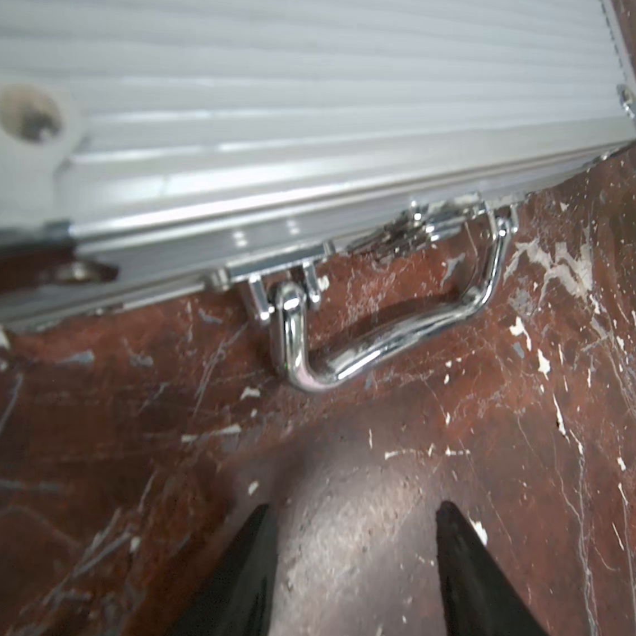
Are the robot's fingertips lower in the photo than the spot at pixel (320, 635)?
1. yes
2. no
2. no
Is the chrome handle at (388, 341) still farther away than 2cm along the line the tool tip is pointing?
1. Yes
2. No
1. Yes
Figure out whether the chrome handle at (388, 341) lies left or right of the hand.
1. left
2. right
2. right
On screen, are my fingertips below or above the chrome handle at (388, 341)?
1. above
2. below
2. below
